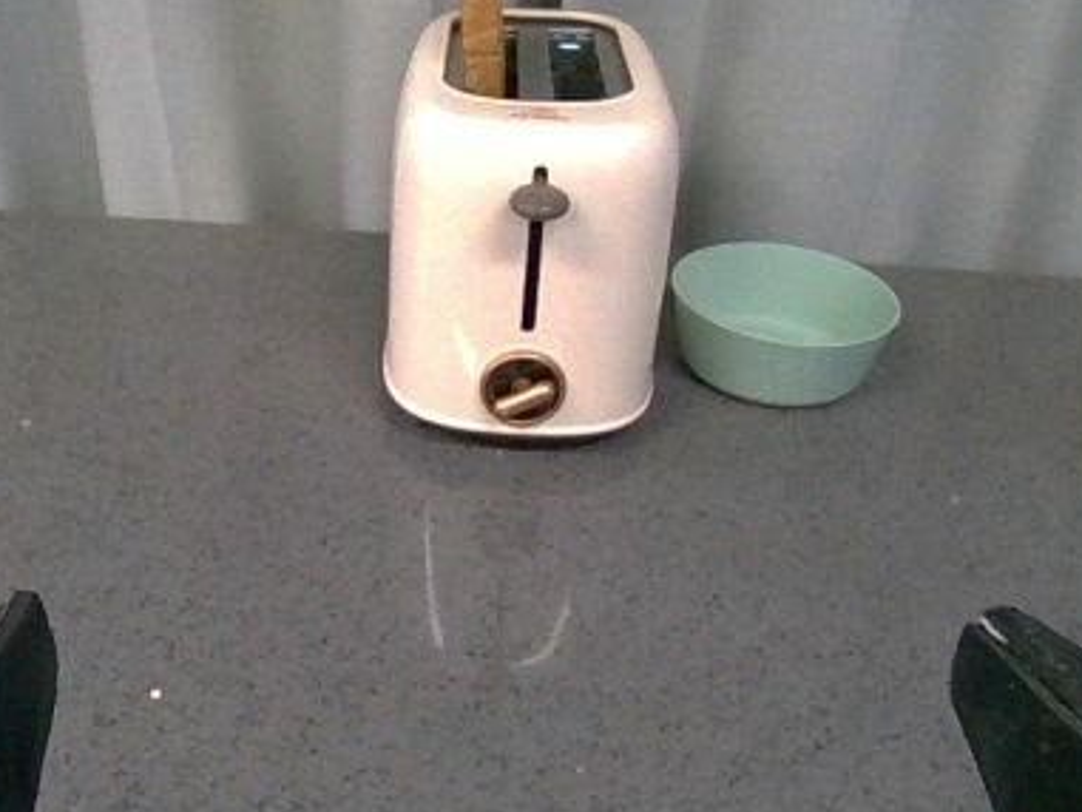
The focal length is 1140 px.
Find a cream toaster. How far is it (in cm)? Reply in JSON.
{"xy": [529, 222], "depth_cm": 47.7}
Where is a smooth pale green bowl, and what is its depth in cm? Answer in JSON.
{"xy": [796, 308], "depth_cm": 66.2}
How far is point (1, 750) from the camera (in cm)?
8.9
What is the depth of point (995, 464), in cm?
55.5
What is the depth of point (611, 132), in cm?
47.9
